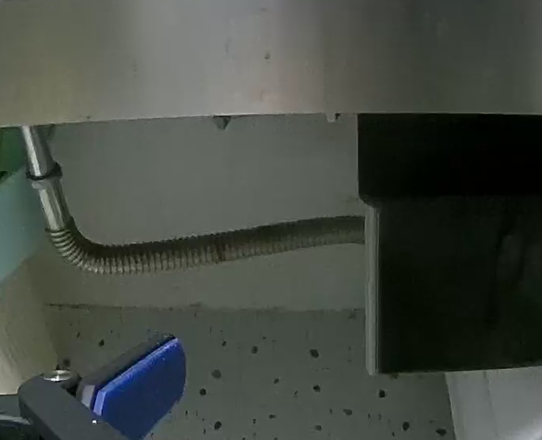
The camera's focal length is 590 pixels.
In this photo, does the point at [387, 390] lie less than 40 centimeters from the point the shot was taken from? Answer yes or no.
No
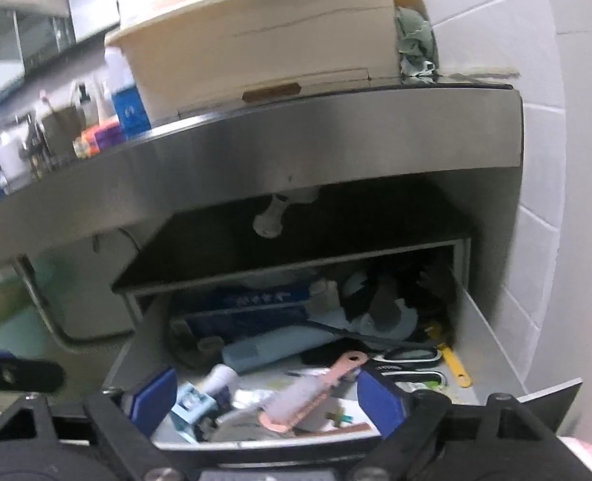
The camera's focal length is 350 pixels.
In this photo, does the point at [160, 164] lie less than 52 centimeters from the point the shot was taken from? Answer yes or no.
Yes
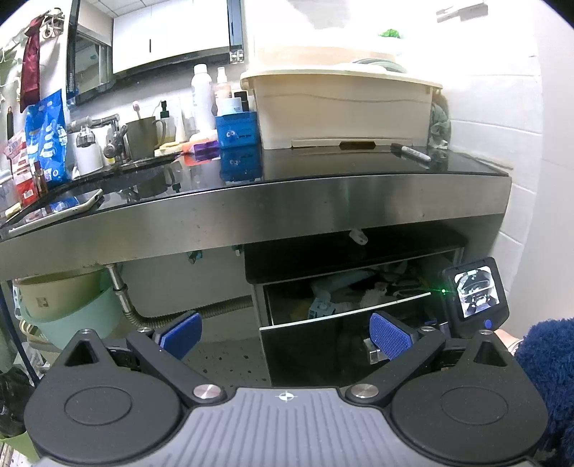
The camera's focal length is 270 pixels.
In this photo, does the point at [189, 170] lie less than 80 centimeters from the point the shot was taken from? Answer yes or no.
Yes
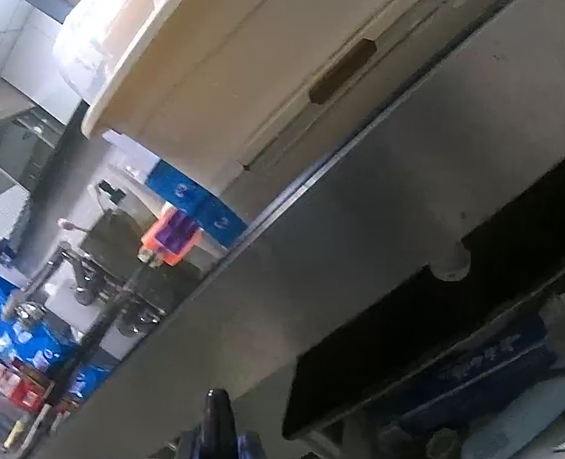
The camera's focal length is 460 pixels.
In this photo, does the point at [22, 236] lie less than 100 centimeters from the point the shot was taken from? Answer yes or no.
Yes
